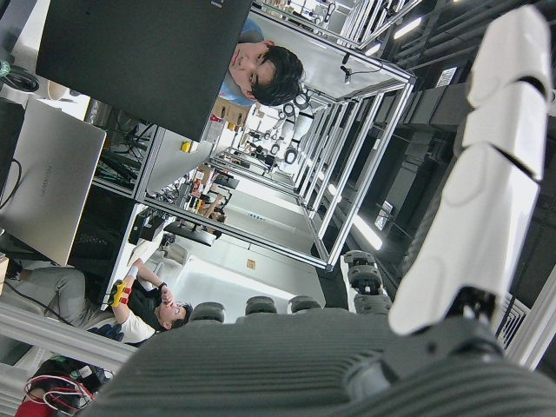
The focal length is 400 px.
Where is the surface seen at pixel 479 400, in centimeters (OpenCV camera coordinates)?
(3.3, 3.1, 6.5)

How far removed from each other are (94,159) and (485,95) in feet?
2.790

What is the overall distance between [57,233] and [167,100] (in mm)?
421

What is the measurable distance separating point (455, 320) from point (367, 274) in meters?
0.155

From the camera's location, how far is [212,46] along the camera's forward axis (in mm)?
650

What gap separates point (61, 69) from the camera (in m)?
0.681

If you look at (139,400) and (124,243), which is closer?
(139,400)

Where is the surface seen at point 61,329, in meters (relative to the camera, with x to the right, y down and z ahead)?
(-0.313, 0.170, 0.577)

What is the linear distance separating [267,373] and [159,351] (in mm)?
24

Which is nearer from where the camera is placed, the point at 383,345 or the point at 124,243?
the point at 383,345

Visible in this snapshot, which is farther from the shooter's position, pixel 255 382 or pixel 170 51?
pixel 170 51

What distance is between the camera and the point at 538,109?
0.088 meters

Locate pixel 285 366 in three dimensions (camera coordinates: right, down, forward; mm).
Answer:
(1, 32, 84)

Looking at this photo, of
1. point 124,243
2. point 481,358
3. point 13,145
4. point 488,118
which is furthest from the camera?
point 124,243

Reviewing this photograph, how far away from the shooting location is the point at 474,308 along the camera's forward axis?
77mm

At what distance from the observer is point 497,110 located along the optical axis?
0.294ft

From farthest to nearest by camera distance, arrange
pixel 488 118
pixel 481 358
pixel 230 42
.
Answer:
pixel 230 42, pixel 488 118, pixel 481 358

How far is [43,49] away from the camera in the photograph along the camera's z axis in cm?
68.1

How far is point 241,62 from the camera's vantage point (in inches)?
52.09

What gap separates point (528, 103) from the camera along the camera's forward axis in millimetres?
88

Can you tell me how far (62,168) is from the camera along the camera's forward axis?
851 millimetres

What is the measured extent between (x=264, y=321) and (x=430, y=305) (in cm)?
4.3

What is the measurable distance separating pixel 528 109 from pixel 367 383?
67 mm
